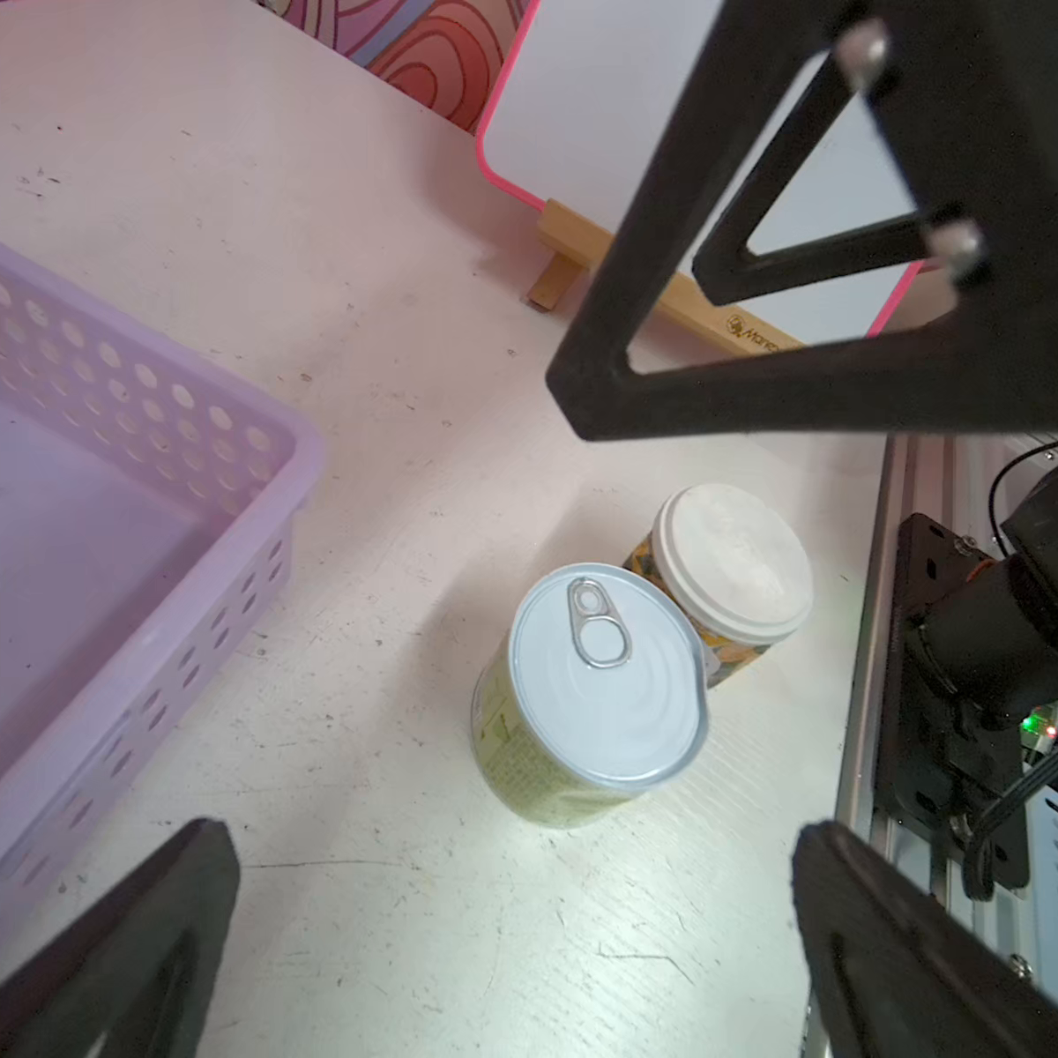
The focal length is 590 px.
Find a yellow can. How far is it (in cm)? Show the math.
Location: (588, 696)
Edge pixels: (531, 820), (657, 590)
Size in pixels = √((657 - 531)² + (820 - 590)²) = 262 px
Physical size ≈ 9.0 cm
Depth = focal length · physical size / size in pixels = 590 · 9.0 / 262 = 20.3 cm
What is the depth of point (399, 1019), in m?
0.181
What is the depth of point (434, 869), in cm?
20.5
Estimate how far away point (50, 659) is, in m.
0.205
